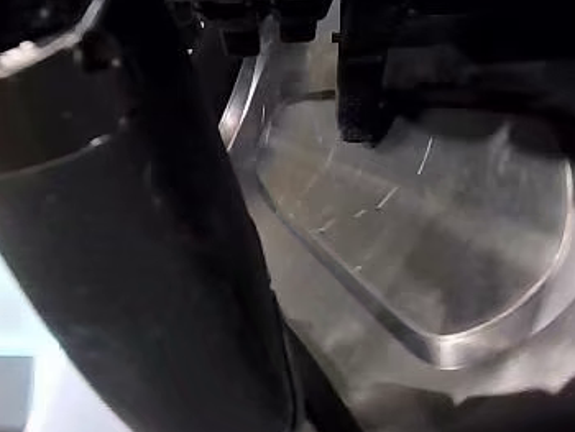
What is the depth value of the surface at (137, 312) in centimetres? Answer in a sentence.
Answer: It's 6.8 cm away.
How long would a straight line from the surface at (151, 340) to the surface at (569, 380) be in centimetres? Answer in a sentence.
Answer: It comes to 8.1 cm.
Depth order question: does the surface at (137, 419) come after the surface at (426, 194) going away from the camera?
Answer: no
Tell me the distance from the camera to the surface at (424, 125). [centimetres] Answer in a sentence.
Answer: It's roughly 13.6 cm from the lens.
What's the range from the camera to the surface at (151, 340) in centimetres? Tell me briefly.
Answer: 7.1 cm.
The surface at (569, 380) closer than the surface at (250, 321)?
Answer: no
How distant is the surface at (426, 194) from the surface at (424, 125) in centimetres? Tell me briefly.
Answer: About 1.9 cm apart.
